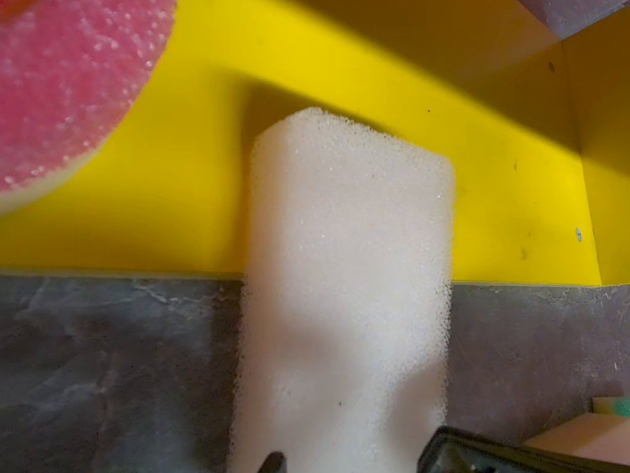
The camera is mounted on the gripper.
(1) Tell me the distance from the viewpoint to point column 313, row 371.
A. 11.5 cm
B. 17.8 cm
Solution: A.
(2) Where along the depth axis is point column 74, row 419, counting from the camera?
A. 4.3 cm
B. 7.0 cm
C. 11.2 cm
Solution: C.
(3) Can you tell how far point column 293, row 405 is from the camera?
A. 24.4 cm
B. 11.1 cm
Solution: B.
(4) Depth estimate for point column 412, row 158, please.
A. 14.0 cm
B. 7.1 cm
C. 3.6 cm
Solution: A.
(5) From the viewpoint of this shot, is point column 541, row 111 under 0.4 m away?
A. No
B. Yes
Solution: B.
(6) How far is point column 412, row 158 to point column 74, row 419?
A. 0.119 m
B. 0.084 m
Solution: A.
